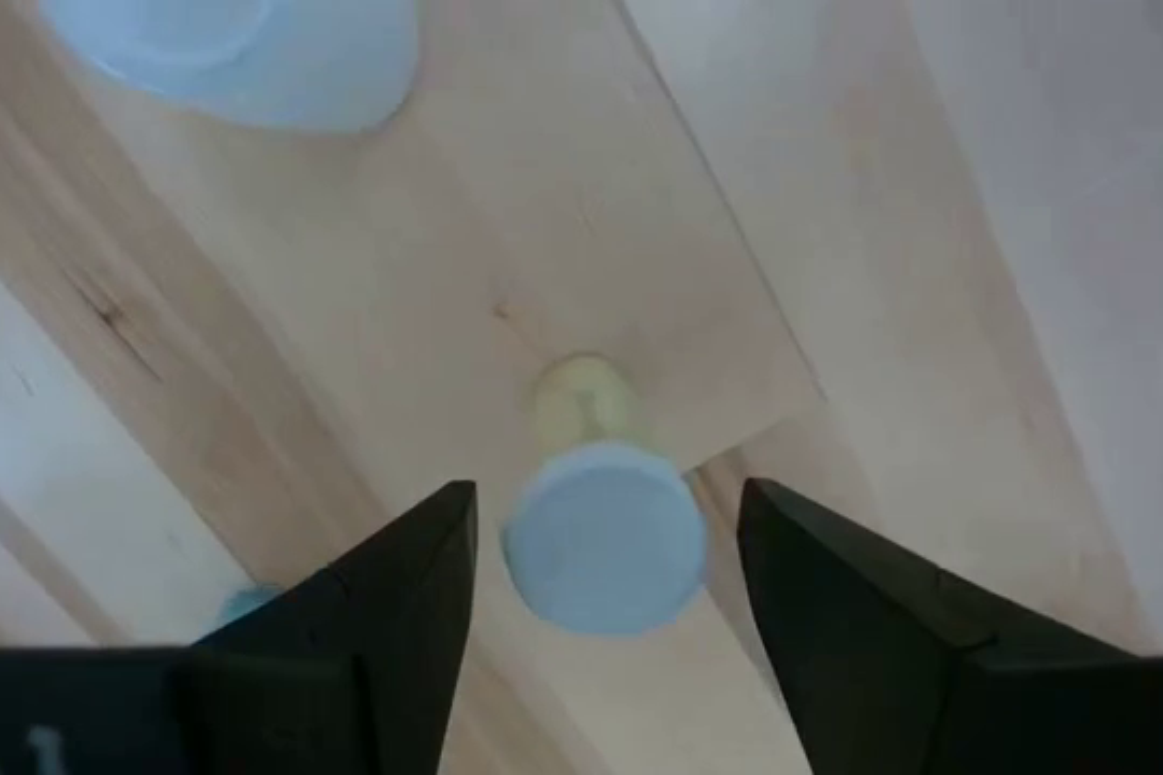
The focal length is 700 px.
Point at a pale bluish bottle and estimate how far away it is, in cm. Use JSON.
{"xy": [302, 65], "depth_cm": 8.6}
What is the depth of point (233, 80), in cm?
8.0
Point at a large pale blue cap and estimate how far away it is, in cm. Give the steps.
Pixel: (608, 526)
Edges: (515, 584), (695, 501)
Span in the image = √((695 - 515)² + (584 - 501)²) = 198 px
Real span ≈ 2.6 cm
Depth = focal length × real span / span in the image = 700 × 2.6 / 198 = 9.2 cm
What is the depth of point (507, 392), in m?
0.15
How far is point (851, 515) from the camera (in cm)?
16.2
